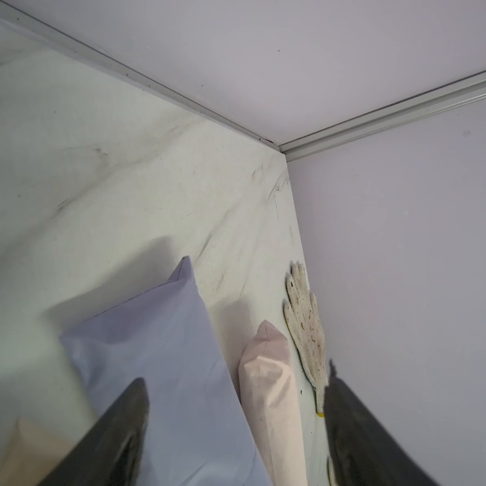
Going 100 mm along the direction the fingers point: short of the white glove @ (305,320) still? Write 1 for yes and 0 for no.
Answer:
1
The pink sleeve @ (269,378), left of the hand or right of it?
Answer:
right
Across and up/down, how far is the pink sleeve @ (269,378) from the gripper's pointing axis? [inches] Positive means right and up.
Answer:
+0.9, -4.0
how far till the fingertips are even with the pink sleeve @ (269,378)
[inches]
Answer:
3.3
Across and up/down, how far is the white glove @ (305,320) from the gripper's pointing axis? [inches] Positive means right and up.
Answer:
+3.9, -8.4
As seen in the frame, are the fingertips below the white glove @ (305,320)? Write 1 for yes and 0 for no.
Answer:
1
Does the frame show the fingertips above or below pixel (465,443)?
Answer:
above
